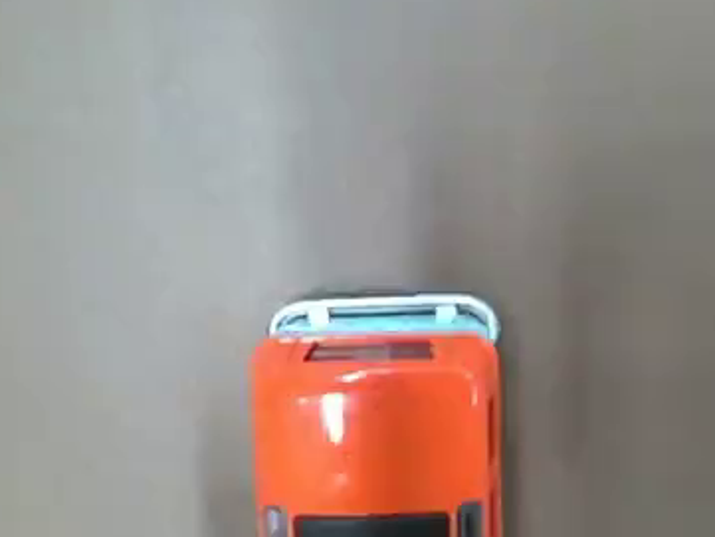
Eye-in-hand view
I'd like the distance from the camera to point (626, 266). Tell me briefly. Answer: 0.170 metres, roughly.
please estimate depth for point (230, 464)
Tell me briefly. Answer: It's about 0.183 metres away.
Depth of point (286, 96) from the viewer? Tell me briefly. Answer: Depth: 0.177 metres.
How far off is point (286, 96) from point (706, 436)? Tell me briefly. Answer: Around 0.124 metres.
